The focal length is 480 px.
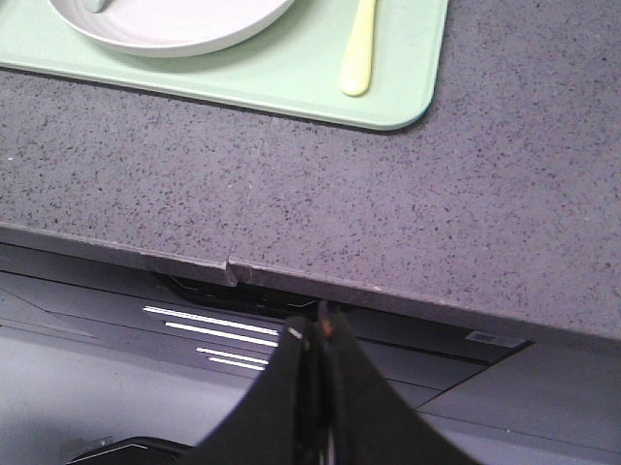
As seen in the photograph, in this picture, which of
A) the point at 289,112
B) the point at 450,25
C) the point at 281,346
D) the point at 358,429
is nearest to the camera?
the point at 358,429

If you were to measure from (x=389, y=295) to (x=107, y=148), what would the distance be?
0.226 meters

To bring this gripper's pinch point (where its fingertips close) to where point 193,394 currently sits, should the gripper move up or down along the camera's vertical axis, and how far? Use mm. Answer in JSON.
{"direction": "down", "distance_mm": 380}

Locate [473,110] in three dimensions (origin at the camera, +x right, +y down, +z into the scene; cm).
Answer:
(12.0, -8.0, 34.9)

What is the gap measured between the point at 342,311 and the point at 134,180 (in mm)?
199

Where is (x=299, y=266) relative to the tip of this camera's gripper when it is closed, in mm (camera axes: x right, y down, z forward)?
(-8, -3, 186)

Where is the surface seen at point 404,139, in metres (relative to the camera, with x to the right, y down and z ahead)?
(0.069, -0.058, 0.341)

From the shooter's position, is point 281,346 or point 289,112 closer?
point 281,346

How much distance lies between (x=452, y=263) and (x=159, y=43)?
11.07 inches

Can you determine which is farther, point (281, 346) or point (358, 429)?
point (281, 346)

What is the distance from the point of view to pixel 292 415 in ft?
0.239

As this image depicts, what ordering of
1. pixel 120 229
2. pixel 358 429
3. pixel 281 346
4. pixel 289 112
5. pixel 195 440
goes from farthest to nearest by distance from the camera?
pixel 195 440, pixel 289 112, pixel 120 229, pixel 281 346, pixel 358 429

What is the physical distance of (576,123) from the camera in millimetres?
340

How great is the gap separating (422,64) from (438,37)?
0.084 ft

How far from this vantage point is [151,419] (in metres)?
1.124

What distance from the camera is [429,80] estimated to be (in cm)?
35.2

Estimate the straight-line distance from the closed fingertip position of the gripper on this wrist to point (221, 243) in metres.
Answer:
0.206

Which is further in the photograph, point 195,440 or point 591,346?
point 195,440

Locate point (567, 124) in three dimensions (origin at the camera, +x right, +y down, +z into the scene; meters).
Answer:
(0.183, -0.068, 0.339)

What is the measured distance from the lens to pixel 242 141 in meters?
0.347

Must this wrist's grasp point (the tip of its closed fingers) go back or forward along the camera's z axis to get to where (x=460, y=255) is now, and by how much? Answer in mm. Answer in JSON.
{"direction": "forward", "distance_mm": 184}

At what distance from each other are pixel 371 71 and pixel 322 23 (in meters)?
0.062

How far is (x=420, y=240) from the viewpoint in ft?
1.006

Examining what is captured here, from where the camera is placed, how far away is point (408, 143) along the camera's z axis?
33.9 centimetres

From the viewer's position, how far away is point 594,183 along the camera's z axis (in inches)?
12.53

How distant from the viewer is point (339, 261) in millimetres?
303

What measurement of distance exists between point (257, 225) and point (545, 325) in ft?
0.607
